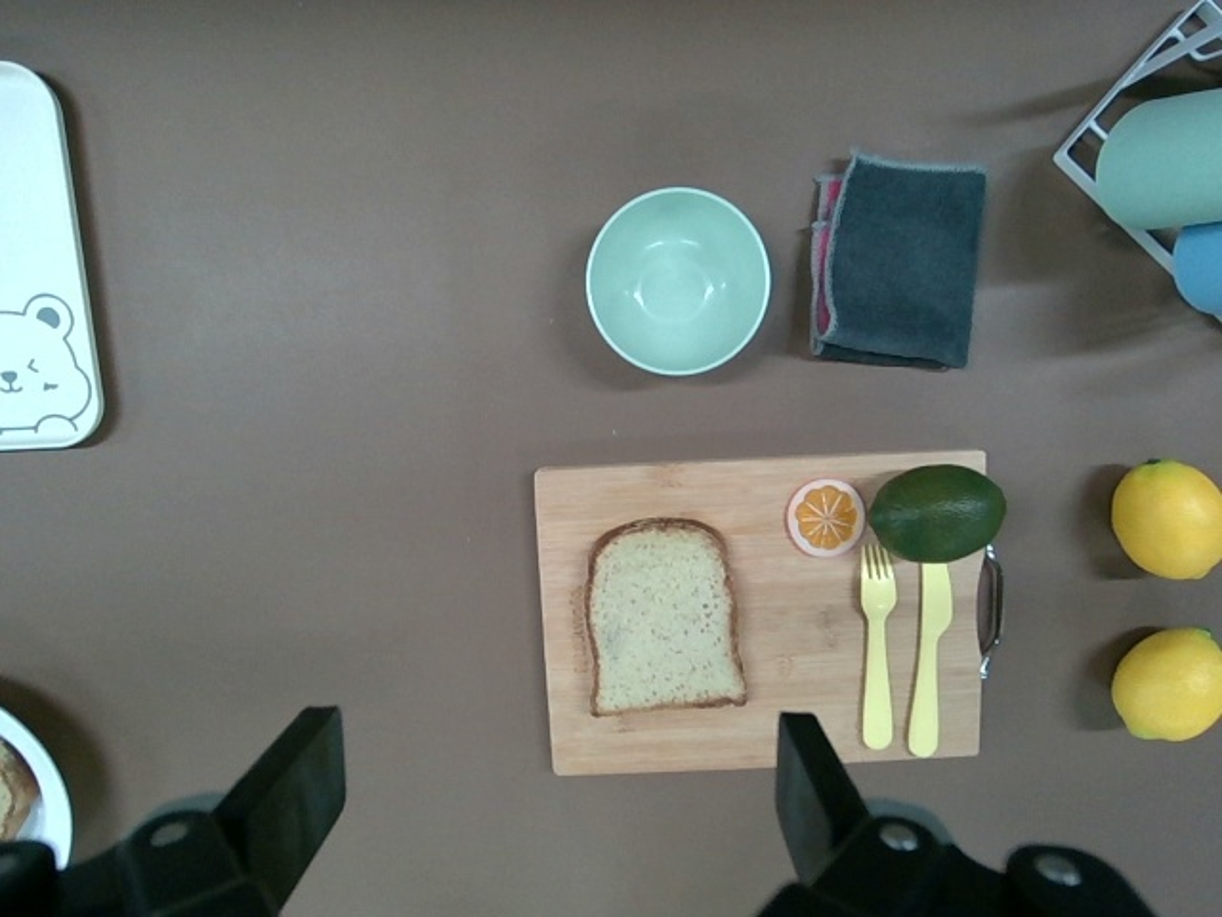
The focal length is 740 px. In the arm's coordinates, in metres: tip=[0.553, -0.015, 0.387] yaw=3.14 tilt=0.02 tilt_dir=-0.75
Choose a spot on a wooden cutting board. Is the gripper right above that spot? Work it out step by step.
Wooden cutting board: at (799, 616)
Where the gripper would land: (604, 491)
Gap right in the picture ≈ 0.143 m
Gap up in the picture ≈ -0.096 m
Picture right, in the arm's axes = (cos(yaw), sin(yaw)) = (cos(3.14), sin(3.14)) = (-1.000, 0.002)
Picture up, in the arm's axes = (-sin(yaw), cos(yaw)) = (-0.002, -1.000)
Move = gap right × picture right + gap up × picture up = 0.143 × (-1.000, 0.002) + (-0.096) × (-0.002, -1.000) = (-0.143, 0.096) m
New position = tip + move = (0.553, -0.015) + (-0.143, 0.096) = (0.410, 0.081) m
Distance to move = √((-0.143)² + 0.096²) = 0.172 m
Lined up (within 0.02 m)? 0.172 ≥ 0.02, so no
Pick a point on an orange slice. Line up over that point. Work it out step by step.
Orange slice: at (825, 516)
Where the gripper would land: (604, 491)
Gap right in the picture ≈ 0.160 m
Gap up in the picture ≈ -0.020 m
Picture right, in the arm's axes = (cos(yaw), sin(yaw)) = (cos(3.14), sin(3.14)) = (-1.000, 0.002)
Picture up, in the arm's axes = (-sin(yaw), cos(yaw)) = (-0.002, -1.000)
Move = gap right × picture right + gap up × picture up = 0.160 × (-1.000, 0.002) + (-0.020) × (-0.002, -1.000) = (-0.160, 0.020) m
New position = tip + move = (0.553, -0.015) + (-0.160, 0.020) = (0.393, 0.005) m
Distance to move = √((-0.160)² + 0.020²) = 0.161 m
Lined up to begin with (within 0.02 m)? 0.161 ≥ 0.02, so no
